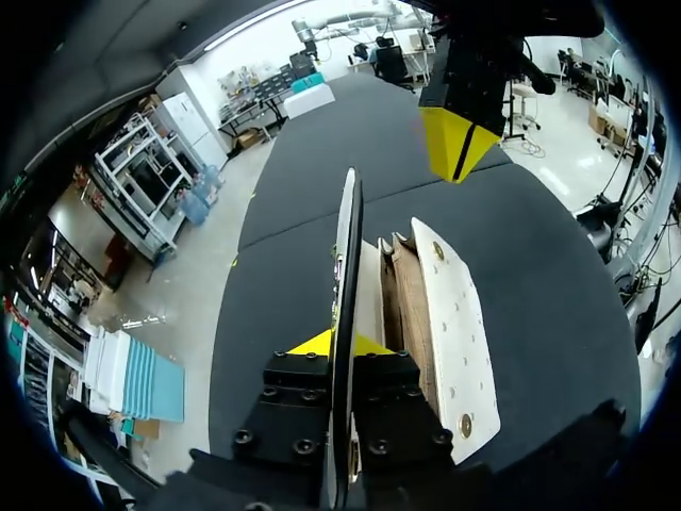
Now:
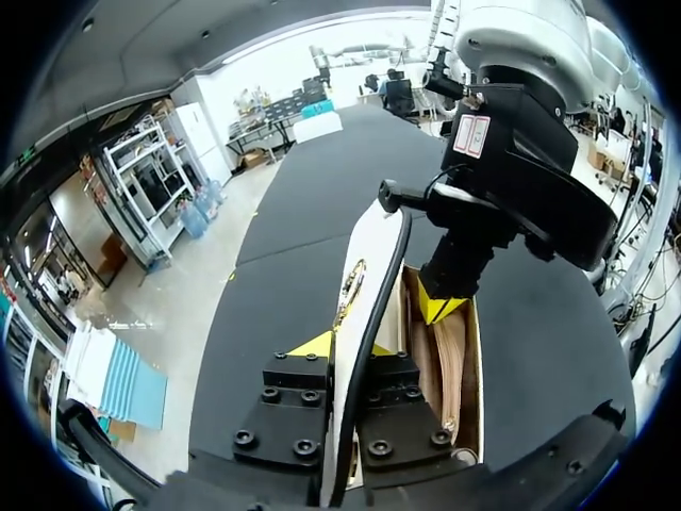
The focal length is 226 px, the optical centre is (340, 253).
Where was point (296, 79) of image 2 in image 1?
[283, 55]
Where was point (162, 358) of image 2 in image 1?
[177, 349]
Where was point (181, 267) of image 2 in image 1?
[186, 256]
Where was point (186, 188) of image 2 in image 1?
[183, 178]
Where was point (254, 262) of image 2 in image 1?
[256, 245]
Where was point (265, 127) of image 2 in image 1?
[256, 106]
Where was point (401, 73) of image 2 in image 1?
[390, 40]
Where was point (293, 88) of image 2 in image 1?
[280, 65]
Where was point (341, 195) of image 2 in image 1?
[337, 168]
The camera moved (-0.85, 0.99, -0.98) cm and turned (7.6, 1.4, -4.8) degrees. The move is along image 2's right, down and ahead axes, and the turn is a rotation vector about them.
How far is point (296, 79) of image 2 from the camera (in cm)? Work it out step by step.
Same point in image 1: (283, 55)
Lens distortion: too large to triangulate
Estimated depth ~ 389.2 cm
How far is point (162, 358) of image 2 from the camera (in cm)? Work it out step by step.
Same point in image 1: (177, 349)
Lens distortion: too large to triangulate
Estimated depth ~ 133.1 cm
